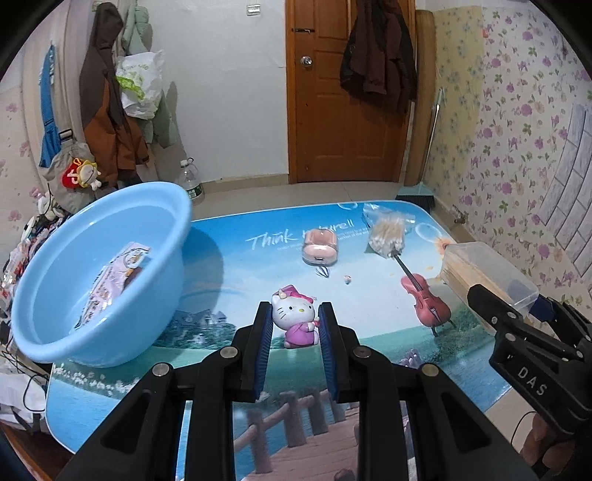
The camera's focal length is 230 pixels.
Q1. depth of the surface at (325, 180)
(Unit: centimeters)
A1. 167.6 cm

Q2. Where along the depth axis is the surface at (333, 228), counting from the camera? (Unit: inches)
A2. 12.9 in

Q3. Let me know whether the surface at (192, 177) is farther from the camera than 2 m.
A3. No

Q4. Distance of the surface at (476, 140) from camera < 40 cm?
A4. No

